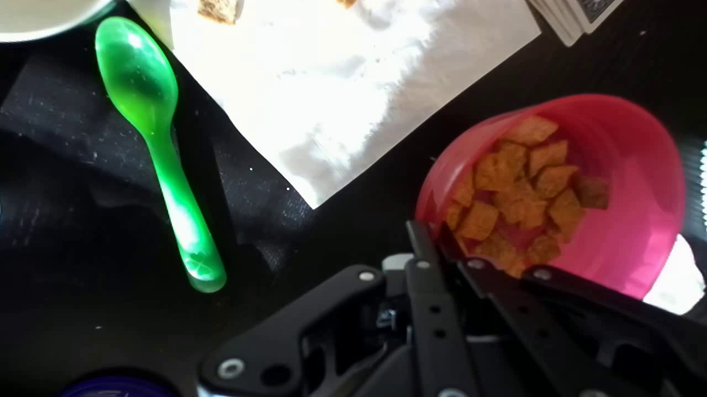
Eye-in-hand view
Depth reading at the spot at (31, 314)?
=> 9.9 inches
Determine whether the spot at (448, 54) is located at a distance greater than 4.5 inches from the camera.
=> yep
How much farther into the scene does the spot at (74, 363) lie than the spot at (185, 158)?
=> 1.6 inches
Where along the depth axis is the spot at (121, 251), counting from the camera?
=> 9.6 inches
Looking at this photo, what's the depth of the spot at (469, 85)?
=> 9.5 inches
